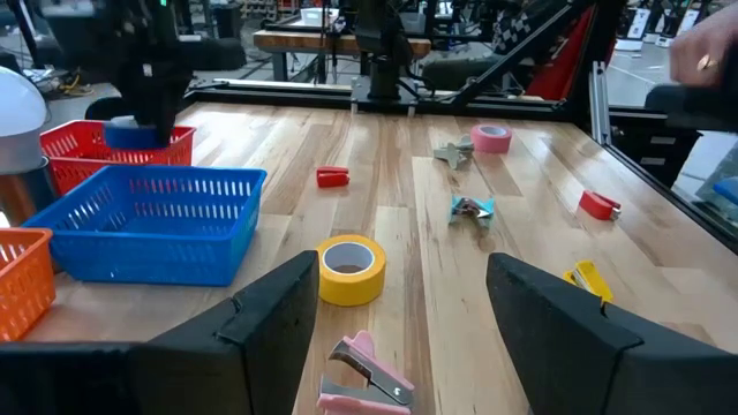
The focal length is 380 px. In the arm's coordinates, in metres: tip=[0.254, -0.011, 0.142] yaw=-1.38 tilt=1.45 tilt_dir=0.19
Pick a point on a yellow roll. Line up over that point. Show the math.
Yellow roll: pixel (351, 268)
Spot straight below the gripper: below the image
Gap right in the image ~ -0.022 m
Gap up in the image ~ 0.174 m
Image right, in the arm's axes = (cos(yaw), sin(yaw)) = (cos(-1.38), sin(-1.38)) = (0.190, -0.982)
Image up, in the arm's axes = (-sin(yaw), cos(yaw)) = (0.982, 0.190)
Move = gap right * image right + gap up * image up = -0.022 * (0.190, -0.982) + 0.174 * (0.982, 0.190) = (0.167, 0.055) m
Goal = tip + move = (0.254, -0.011) + (0.167, 0.055) = (0.421, 0.044) m
Distance to move = sqrt(0.167**2 + 0.055**2) = 0.176 m
Lined up already (within 0.02 m)? 0.176 >= 0.02, so no
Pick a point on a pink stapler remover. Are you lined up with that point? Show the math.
Pink stapler remover: pixel (363, 371)
Spot straight below the gripper: below the image
Gap right in the image ~ -0.008 m
Gap up in the image ~ 0.073 m
Image right, in the arm's axes = (cos(yaw), sin(yaw)) = (cos(-1.38), sin(-1.38)) = (0.190, -0.982)
Image up, in the arm's axes = (-sin(yaw), cos(yaw)) = (0.982, 0.190)
Move = gap right * image right + gap up * image up = -0.008 * (0.190, -0.982) + 0.073 * (0.982, 0.190) = (0.070, 0.022) m
Goal = tip + move = (0.254, -0.011) + (0.070, 0.022) = (0.324, 0.011) m
Distance to move = sqrt(0.070**2 + 0.022**2) = 0.073 m
Lined up (within 0.02 m)? 0.073 >= 0.02, so no
